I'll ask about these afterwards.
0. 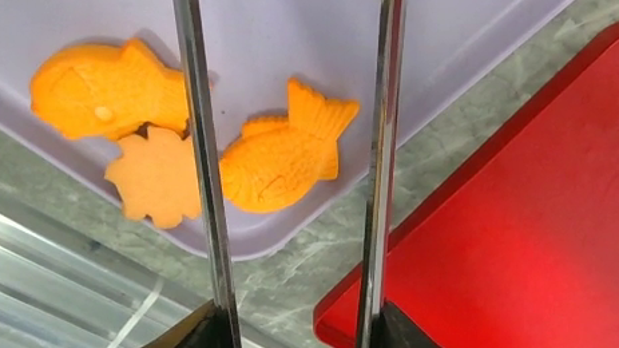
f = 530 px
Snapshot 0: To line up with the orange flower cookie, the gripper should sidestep left.
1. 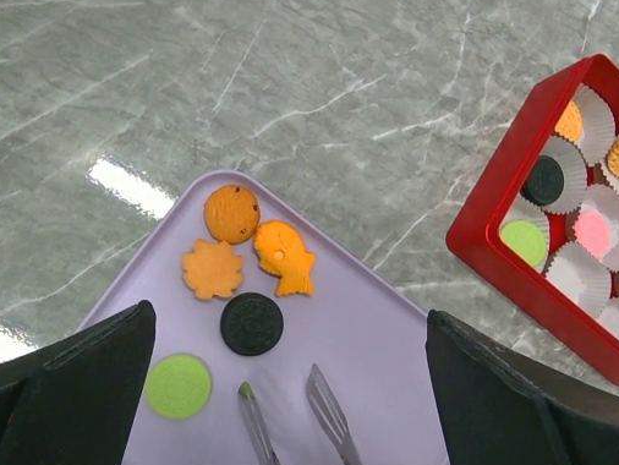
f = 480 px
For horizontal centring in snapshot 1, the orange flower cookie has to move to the right.
